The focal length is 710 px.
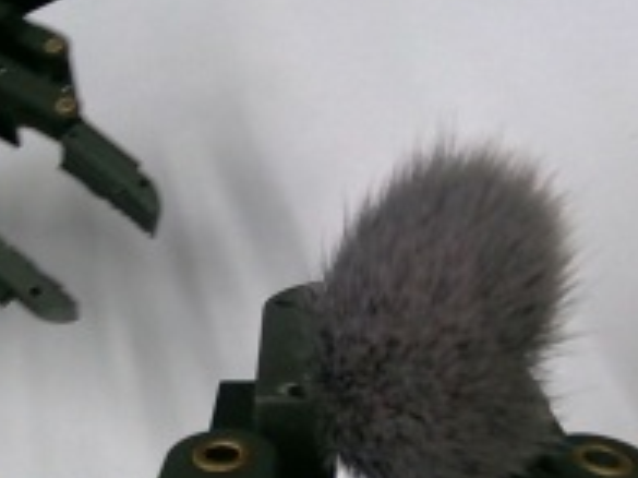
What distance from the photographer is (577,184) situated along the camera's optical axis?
0.957ft

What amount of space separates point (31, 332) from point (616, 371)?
0.809 feet

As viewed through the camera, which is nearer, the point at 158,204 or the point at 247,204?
the point at 158,204

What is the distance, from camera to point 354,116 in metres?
0.345

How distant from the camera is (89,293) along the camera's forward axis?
324 mm

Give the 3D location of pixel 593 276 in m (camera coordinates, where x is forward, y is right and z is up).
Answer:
(0.267, 0.102, -0.014)

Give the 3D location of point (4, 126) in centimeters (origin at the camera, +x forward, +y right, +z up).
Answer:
(27.5, -12.2, 4.4)

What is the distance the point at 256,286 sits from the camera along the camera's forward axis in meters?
0.303

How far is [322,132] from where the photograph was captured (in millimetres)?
344

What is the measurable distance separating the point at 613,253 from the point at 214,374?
0.161 meters

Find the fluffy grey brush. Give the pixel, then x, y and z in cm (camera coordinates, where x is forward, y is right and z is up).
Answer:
(440, 329), at (6.9, 1.2, -0.9)

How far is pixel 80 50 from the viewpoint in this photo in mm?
430

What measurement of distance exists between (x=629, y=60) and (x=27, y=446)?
307 millimetres

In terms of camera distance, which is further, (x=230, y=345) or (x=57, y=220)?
(x=57, y=220)

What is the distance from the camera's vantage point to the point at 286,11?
0.403 meters

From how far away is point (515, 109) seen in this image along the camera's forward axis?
0.322 meters

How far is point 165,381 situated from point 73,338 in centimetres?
5.4
